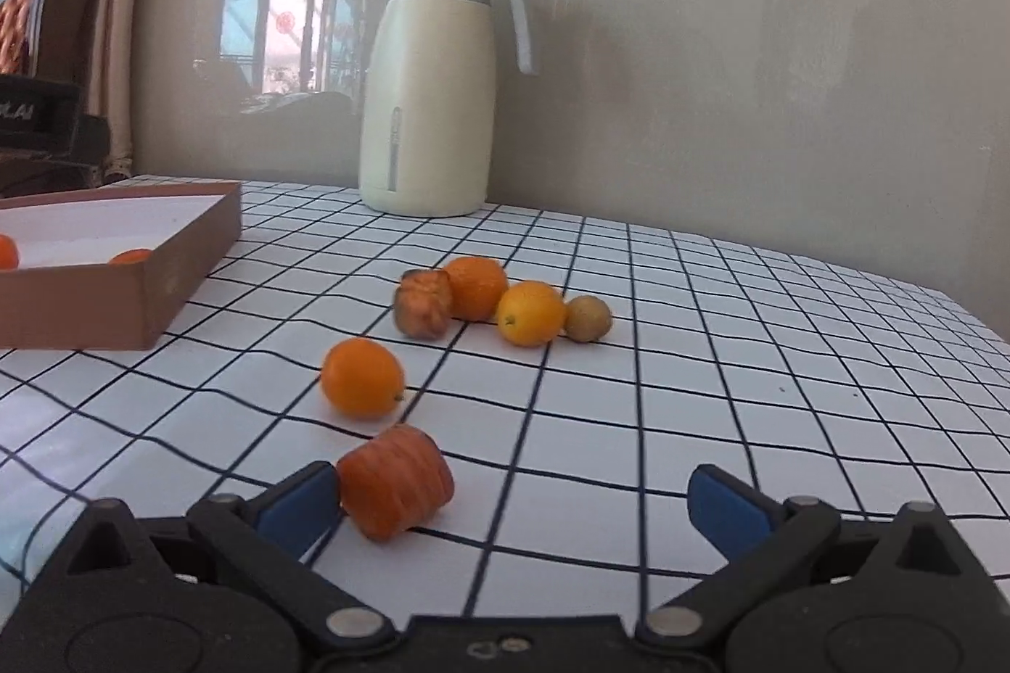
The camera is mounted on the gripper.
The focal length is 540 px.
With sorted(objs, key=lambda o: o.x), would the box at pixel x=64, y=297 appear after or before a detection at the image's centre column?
before

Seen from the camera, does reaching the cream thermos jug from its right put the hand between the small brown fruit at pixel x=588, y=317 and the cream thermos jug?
yes

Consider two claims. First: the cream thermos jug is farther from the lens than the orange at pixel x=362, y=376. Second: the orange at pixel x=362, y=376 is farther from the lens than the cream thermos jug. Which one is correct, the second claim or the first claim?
the first claim

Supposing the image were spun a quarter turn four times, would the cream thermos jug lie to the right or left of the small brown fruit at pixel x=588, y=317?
left

